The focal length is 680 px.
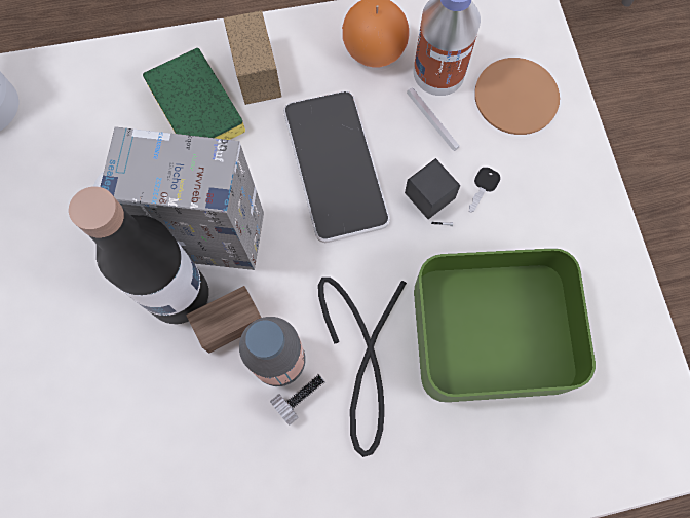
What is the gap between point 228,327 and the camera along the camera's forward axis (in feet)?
2.08

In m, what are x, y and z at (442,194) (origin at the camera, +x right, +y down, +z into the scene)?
(0.096, -0.063, 0.665)

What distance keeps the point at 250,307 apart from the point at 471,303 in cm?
21.6

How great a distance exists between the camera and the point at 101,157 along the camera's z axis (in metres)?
0.72

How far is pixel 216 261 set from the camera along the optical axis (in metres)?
0.67

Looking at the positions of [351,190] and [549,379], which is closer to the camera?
[549,379]

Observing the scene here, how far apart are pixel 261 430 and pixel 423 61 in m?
0.40

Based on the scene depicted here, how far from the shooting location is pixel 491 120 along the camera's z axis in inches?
28.58

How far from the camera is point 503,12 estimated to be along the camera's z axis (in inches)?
30.34

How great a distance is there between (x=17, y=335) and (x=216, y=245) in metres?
0.22

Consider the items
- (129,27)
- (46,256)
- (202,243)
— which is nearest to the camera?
(202,243)

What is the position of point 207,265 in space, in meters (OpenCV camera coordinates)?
(-0.136, 0.007, 0.685)

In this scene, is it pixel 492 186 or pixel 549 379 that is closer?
pixel 549 379

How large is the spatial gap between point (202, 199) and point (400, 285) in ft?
0.75

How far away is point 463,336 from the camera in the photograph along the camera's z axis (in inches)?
25.92

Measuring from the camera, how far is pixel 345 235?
2.248 ft

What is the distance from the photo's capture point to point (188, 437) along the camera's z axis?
637 millimetres

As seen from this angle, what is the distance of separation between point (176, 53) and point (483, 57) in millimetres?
339

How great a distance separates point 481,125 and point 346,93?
0.15 meters

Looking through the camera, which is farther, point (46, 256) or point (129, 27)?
point (129, 27)

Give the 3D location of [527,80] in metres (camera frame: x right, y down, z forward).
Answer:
(0.201, -0.197, 0.740)

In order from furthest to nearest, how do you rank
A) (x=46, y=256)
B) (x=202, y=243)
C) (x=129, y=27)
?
1. (x=129, y=27)
2. (x=46, y=256)
3. (x=202, y=243)

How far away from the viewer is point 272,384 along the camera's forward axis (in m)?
0.64
